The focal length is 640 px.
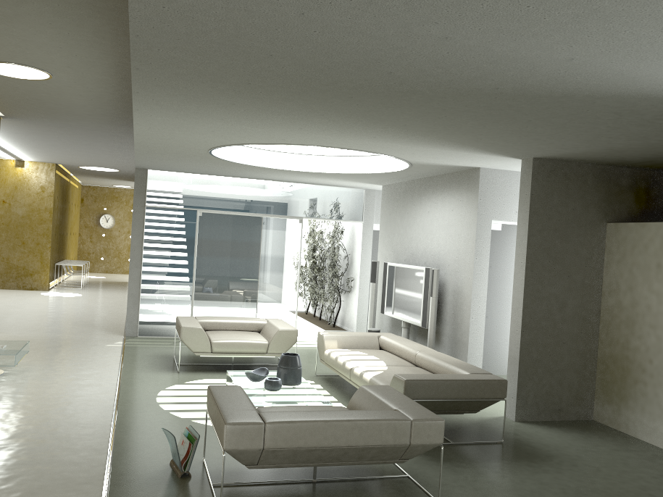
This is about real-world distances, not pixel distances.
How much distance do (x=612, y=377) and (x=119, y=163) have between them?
40.8 ft

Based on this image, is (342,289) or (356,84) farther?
(342,289)

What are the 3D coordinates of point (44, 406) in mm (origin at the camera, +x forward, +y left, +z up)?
(5983, 2686, -1482)

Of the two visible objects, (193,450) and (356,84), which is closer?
(356,84)

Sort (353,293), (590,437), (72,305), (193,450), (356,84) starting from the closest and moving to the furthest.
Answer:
(356,84) → (193,450) → (590,437) → (353,293) → (72,305)

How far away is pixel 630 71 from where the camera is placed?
11.1 ft

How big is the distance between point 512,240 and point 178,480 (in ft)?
16.7

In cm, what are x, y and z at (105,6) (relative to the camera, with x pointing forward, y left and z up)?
(463, 163, 175)

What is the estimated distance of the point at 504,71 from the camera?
11.6 feet

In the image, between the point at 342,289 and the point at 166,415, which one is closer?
the point at 166,415

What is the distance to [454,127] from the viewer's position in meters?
5.24

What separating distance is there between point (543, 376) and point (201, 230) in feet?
19.7

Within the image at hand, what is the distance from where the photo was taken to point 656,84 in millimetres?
3607

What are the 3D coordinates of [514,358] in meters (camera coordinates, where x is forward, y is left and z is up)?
(6.66, -1.89, -1.14)

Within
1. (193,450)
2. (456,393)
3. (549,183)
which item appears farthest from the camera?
(549,183)

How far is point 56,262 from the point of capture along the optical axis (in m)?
17.8

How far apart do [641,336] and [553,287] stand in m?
0.93

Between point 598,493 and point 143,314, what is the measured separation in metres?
7.55

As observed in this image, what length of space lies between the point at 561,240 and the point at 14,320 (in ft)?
30.1

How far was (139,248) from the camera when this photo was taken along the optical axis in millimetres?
10282

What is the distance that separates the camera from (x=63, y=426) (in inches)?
214

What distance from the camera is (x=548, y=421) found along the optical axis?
6.68 meters

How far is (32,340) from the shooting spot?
9.39m
